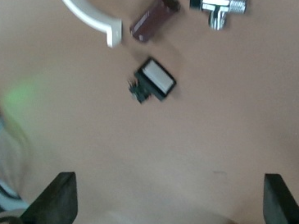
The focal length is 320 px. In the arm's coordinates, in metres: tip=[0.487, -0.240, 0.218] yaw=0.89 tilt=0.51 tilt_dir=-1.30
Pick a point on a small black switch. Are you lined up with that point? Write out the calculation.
Small black switch: at (155, 80)
Spot straight below the gripper: (243, 32)
Error right in the image ≈ -0.100 m
Error up in the image ≈ -0.064 m
Image right, in the arm's axes = (cos(yaw), sin(yaw)) = (cos(0.89), sin(0.89)) = (0.629, 0.777)
Image up, in the arm's axes = (-sin(yaw), cos(yaw)) = (-0.777, 0.629)
Move = error right × image right + error up × image up = -0.100 × (0.629, 0.777) + (-0.064) × (-0.777, 0.629) = (-0.013, -0.118) m
Target = tip + move = (0.487, -0.240) + (-0.013, -0.118) = (0.474, -0.358) m
Distance to move = √((-0.013)² + (-0.118)²) = 0.119 m
Lined up (within 0.02 m)? 0.119 ≥ 0.02, so no
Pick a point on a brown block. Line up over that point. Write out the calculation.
Brown block: at (154, 16)
Spot straight below the gripper: (243, 32)
Error right in the image ≈ -0.093 m
Error up in the image ≈ 0.021 m
Image right, in the arm's axes = (cos(yaw), sin(yaw)) = (cos(0.89), sin(0.89)) = (0.629, 0.777)
Image up, in the arm's axes = (-sin(yaw), cos(yaw)) = (-0.777, 0.629)
Move = error right × image right + error up × image up = -0.093 × (0.629, 0.777) + 0.021 × (-0.777, 0.629) = (-0.075, -0.059) m
Target = tip + move = (0.487, -0.240) + (-0.075, -0.059) = (0.412, -0.299) m
Distance to move = √((-0.075)² + (-0.059)²) = 0.095 m
Lined up before the move (within 0.02 m)? 0.095 ≥ 0.02, so no
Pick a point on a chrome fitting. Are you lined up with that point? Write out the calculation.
Chrome fitting: at (219, 7)
Spot straight below the gripper: (243, 32)
Error right in the image ≈ -0.022 m
Error up in the image ≈ 0.035 m
Image right, in the arm's axes = (cos(yaw), sin(yaw)) = (cos(0.89), sin(0.89)) = (0.629, 0.777)
Image up, in the arm's axes = (-sin(yaw), cos(yaw)) = (-0.777, 0.629)
Move = error right × image right + error up × image up = -0.022 × (0.629, 0.777) + 0.035 × (-0.777, 0.629) = (-0.041, 0.005) m
Target = tip + move = (0.487, -0.240) + (-0.041, 0.005) = (0.446, -0.235) m
Distance to move = √((-0.041)² + 0.005²) = 0.041 m
Lined up (within 0.02 m)? 0.041 ≥ 0.02, so no
